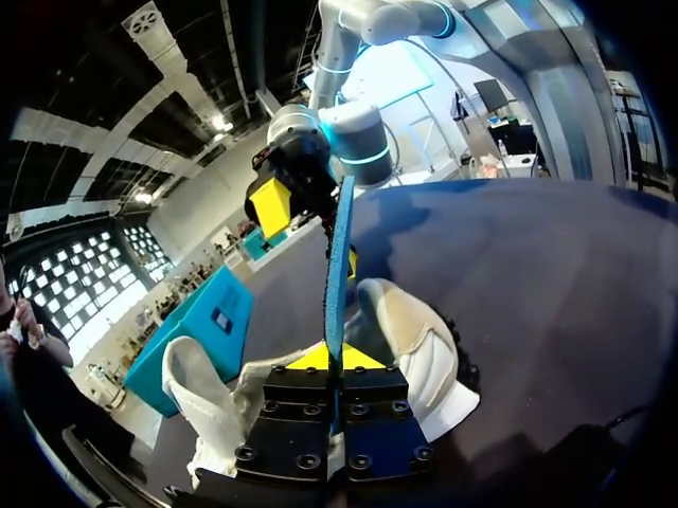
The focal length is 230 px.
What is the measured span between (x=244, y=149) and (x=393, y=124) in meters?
5.161

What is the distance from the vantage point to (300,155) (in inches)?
9.03

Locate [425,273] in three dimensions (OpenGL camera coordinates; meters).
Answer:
(0.121, -0.019, -0.291)

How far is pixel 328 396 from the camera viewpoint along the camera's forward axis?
7.7 centimetres

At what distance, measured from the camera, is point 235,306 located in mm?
518

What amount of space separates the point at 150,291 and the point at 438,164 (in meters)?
8.718

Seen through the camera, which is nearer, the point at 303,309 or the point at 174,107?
the point at 303,309

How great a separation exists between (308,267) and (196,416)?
0.531 metres

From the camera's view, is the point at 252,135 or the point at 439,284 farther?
the point at 252,135

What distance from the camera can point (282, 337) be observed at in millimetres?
371

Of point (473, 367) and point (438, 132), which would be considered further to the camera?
point (438, 132)

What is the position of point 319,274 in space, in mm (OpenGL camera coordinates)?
(-40, -35, -513)

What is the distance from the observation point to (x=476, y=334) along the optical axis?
169mm

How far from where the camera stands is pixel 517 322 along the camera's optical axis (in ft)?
0.478

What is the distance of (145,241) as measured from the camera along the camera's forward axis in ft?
19.355

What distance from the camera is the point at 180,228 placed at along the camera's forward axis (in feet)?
20.700

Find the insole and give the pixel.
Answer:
[339, 238]

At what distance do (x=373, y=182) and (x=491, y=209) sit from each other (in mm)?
226
